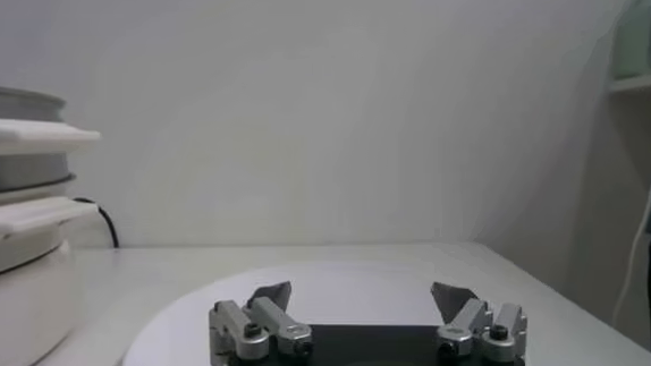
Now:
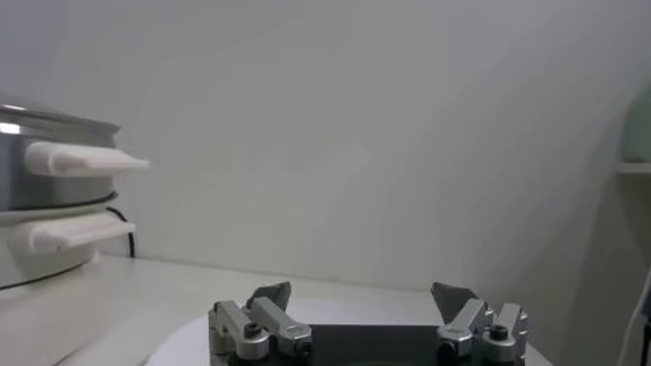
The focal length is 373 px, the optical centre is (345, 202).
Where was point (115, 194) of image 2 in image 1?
[72, 175]
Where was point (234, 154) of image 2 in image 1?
[205, 124]
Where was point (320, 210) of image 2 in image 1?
[305, 171]
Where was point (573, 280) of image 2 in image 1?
[573, 210]
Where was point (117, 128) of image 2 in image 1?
[59, 101]
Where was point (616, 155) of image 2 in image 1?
[607, 74]
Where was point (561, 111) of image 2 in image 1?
[546, 33]
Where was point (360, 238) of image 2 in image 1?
[350, 195]
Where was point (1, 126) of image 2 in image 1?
out of view
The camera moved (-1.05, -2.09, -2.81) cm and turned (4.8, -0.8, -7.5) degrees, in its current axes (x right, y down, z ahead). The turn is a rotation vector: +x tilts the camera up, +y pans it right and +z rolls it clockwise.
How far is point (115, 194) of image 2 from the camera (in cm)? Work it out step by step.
Same point in image 1: (72, 175)
Lens distortion: small
Corrected for the turn = (72, 175) rotated by (-4.8, 0.8, 7.5) degrees = (85, 172)
Shift in x = 85 - 115 = -30 px
Pixels from centre = 85 - 345 = -260 px
Depth = (focal length * move right - pixels from centre * move ahead) / shift = (373 * (-1.05) - (-260) * (-2.81)) / (-30) = (-391.65 - 730.6) / (-30) = -1122.25 / (-30) = 37.4 cm
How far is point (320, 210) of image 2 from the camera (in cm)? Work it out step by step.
Same point in image 1: (305, 171)
Lens distortion: small
Corrected for the turn = (305, 171) rotated by (-4.8, 0.8, 7.5) degrees = (313, 198)
Shift in y = 198 - 210 = -12 px
Pixels from centre = 198 - 202 = -4 px
Depth = (focal length * move down - pixels from centre * move ahead) / shift = (373 * (-2.09) - (-4) * (-2.81)) / (-12) = (-779.57 - 11.24) / (-12) = -790.81 / (-12) = 65.9 cm
